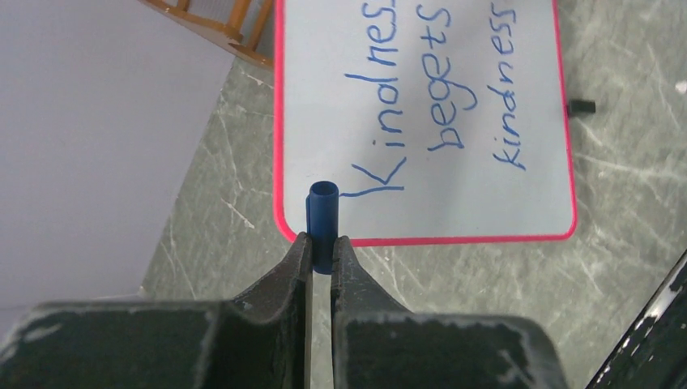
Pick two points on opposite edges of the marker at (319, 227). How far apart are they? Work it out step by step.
True size ~ 1.1 cm
Edges: (307, 227), (337, 227)
Size in pixels = 337 - 307 = 30 px
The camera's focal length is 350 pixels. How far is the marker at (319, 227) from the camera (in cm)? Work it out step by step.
Depth = focal length * true size / size in pixels = 350 * 1.1 / 30 = 12.8 cm
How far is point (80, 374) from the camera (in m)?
0.03
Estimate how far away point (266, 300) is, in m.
0.08
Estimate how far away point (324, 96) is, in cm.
25.5
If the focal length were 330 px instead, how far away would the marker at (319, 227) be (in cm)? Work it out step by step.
Depth = focal length * true size / size in pixels = 330 * 1.1 / 30 = 12.1 cm
